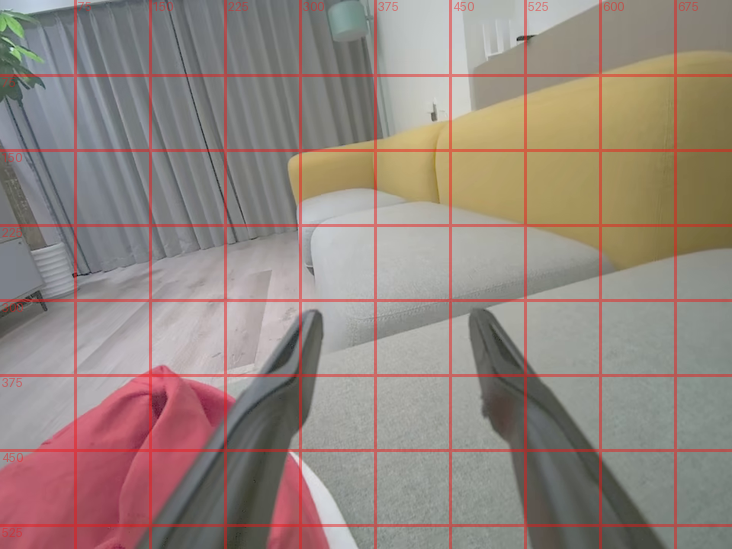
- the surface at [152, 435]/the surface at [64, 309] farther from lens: surface at [64, 309]
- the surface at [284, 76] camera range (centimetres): 336
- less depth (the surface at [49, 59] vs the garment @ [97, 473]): garment @ [97, 473]
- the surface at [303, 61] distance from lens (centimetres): 335
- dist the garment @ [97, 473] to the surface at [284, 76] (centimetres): 371
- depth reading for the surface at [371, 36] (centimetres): 323
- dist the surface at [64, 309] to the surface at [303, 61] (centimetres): 265
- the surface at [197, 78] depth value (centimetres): 324
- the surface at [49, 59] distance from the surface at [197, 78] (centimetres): 109
